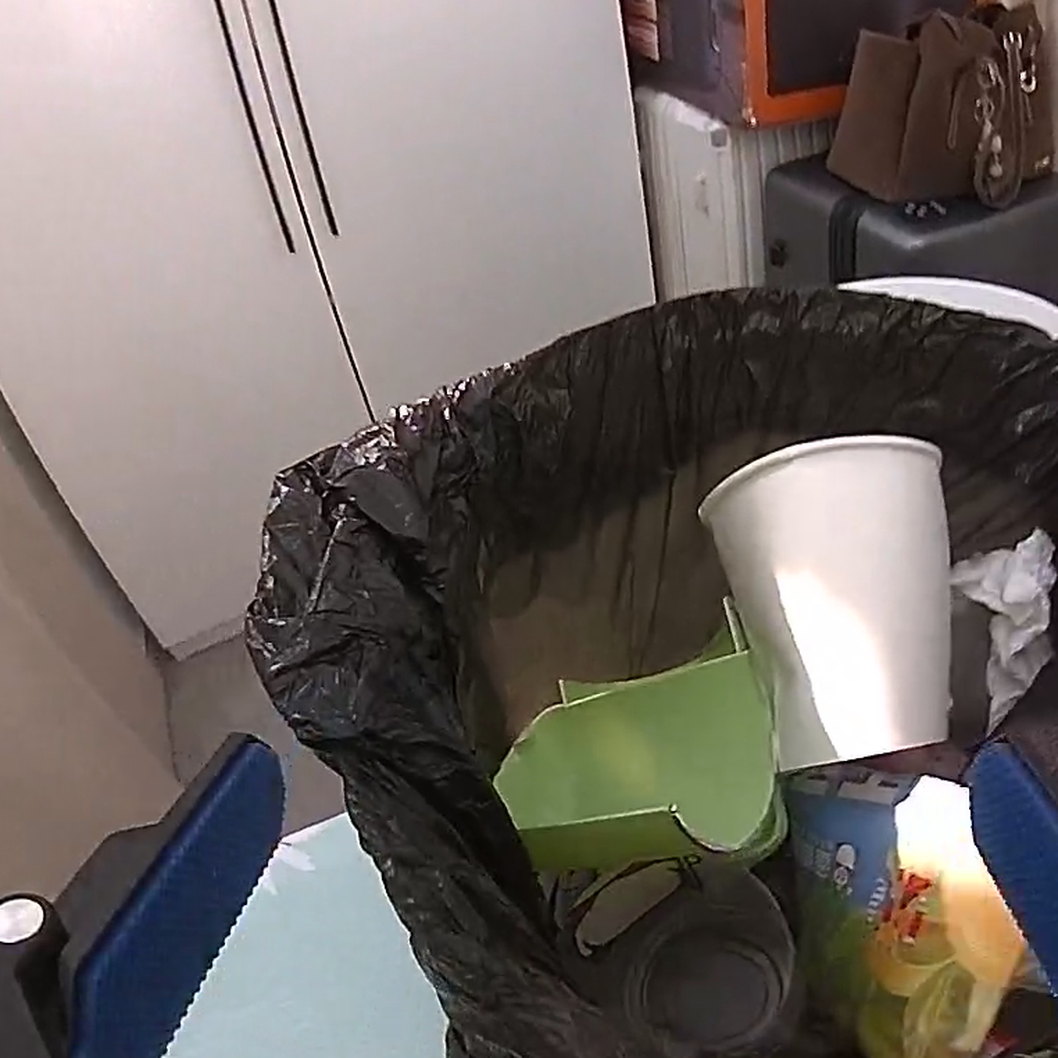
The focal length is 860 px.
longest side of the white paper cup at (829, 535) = 92 mm.
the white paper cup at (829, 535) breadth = 63 mm.
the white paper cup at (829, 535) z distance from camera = 241 mm.
